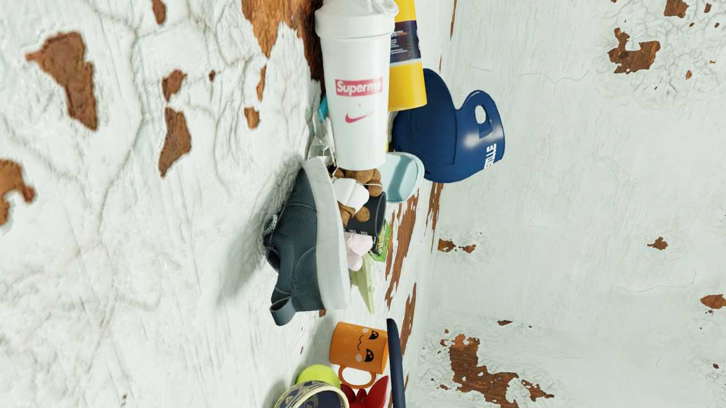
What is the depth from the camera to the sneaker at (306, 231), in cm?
57.2
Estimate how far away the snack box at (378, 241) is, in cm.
116.0
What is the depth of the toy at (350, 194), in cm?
74.7
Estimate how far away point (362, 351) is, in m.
0.909
